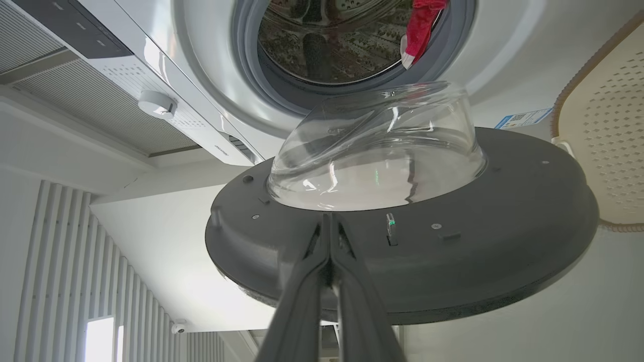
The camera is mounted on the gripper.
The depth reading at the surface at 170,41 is 28.7 cm.
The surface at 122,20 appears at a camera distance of 25.9 cm.
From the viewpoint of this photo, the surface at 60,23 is 25.2 cm away.
